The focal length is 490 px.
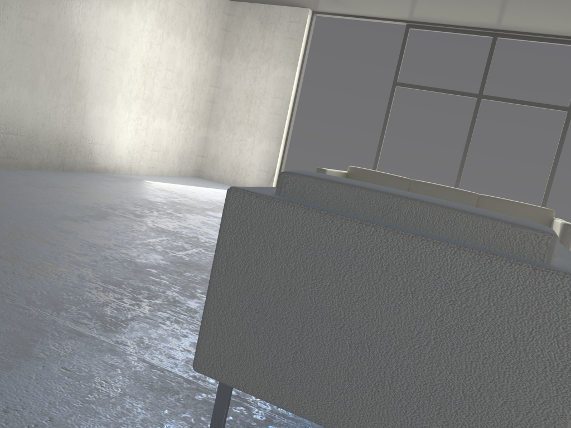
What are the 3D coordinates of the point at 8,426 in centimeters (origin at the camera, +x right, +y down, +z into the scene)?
(-59, 45, 106)

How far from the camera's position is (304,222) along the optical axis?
1016mm

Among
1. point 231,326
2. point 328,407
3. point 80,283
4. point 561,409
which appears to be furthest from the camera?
point 80,283

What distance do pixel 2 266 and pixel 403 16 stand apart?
17.5 ft

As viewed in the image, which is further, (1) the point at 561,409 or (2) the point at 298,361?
(2) the point at 298,361

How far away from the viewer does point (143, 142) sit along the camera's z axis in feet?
19.4

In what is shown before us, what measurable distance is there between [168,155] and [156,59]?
1.23 m

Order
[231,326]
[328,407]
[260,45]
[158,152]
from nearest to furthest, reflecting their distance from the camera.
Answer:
[328,407], [231,326], [158,152], [260,45]

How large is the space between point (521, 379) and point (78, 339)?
1.23 metres

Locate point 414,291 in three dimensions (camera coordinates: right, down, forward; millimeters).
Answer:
(244, 147, 935)

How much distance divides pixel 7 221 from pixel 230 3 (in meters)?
5.18

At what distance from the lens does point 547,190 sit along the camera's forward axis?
5.58 metres

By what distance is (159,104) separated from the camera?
6.03 meters

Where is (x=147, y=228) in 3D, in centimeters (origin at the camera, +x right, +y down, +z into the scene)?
(-90, 9, 322)

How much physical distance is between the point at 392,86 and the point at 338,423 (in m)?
5.71

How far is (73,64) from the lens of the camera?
15.6ft

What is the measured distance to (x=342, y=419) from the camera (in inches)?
39.4

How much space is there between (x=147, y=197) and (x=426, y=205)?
12.5ft

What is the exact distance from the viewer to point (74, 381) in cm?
128

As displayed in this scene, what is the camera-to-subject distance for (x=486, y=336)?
888mm

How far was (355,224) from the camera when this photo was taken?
3.20ft

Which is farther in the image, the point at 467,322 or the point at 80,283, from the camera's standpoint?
the point at 80,283

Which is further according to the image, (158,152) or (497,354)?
(158,152)
